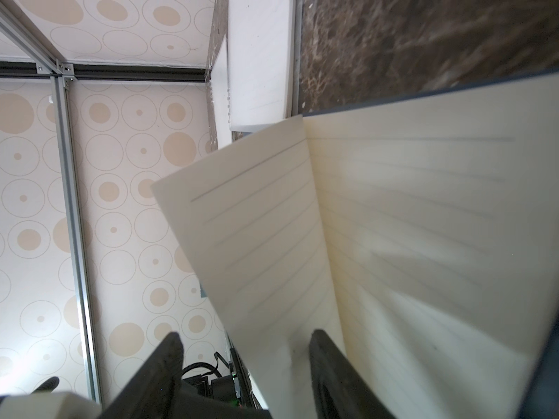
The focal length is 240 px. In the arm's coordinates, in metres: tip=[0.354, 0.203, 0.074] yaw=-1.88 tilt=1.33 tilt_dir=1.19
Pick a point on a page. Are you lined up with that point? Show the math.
Page: at (462, 338)
Going straight down, the gripper lands at: (247, 341)
Offset right in the image ≈ 0.030 m
Offset up in the image ≈ 0.020 m
Image right, in the arm's axes = (cos(yaw), sin(yaw)) = (cos(-1.88), sin(-1.88)) = (-0.304, -0.953)
Image up, in the arm's axes = (-sin(yaw), cos(yaw)) = (0.953, -0.304)
Move = offset right * image right + offset up * image up = 0.030 * (-0.304, -0.953) + 0.020 * (0.953, -0.304) = (0.010, -0.035) m
Goal = tip + move = (0.354, 0.203) + (0.010, -0.035) = (0.364, 0.168) m
Distance to move = sqrt(0.010^2 + (-0.035)^2) = 0.036 m
Lined up (within 0.02 m)? 0.036 >= 0.02, so no
